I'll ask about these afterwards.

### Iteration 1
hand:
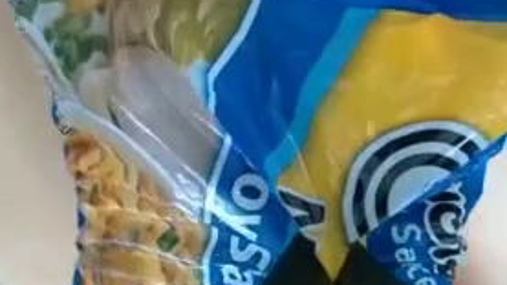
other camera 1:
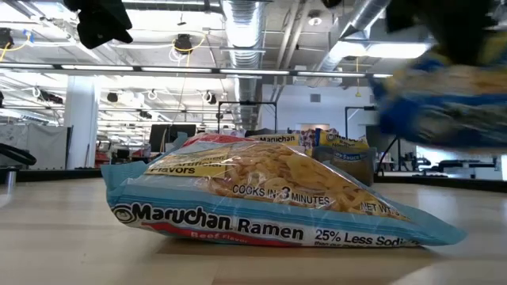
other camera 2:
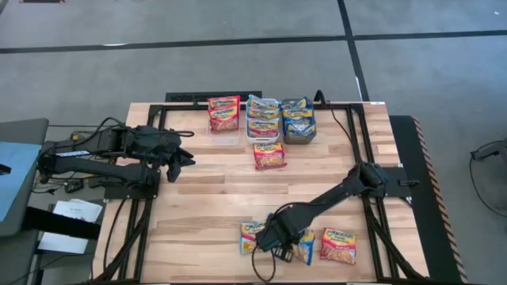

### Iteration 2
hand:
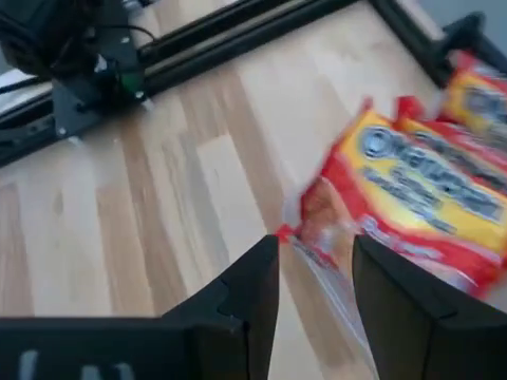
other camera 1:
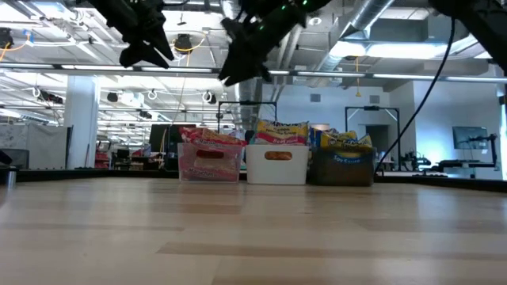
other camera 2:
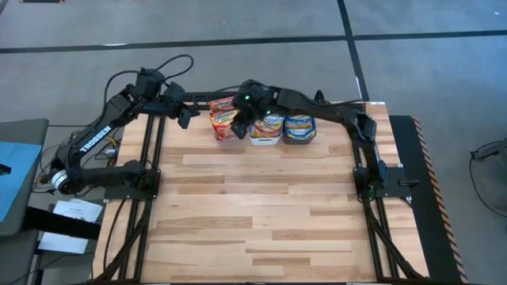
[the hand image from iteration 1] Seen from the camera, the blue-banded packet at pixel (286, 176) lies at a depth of 10 centimeters.
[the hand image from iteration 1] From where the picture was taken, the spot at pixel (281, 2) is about 10 centimeters away.
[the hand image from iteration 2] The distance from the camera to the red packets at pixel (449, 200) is 19 centimeters.
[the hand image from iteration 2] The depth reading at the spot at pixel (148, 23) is 52 centimeters.
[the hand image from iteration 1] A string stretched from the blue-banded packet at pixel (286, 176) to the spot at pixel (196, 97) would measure 2 centimeters.
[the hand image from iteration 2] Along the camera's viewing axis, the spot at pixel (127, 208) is 40 centimeters out.
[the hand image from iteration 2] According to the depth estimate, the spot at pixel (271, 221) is 34 centimeters from the camera.
